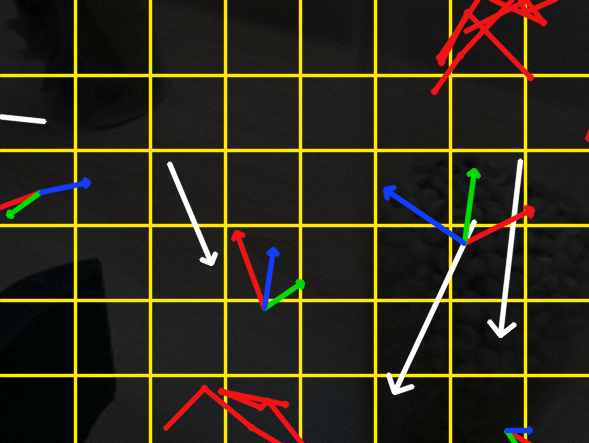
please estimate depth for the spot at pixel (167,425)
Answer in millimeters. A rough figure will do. 179 millimeters
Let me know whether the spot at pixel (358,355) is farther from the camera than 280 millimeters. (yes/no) No
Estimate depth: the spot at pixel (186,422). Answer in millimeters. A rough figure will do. 180 millimeters
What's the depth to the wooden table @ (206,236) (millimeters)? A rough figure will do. 231 millimeters
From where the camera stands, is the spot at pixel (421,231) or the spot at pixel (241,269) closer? The spot at pixel (421,231)
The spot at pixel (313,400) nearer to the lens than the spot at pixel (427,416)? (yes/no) No
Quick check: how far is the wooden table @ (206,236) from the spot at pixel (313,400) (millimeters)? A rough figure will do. 80 millimeters
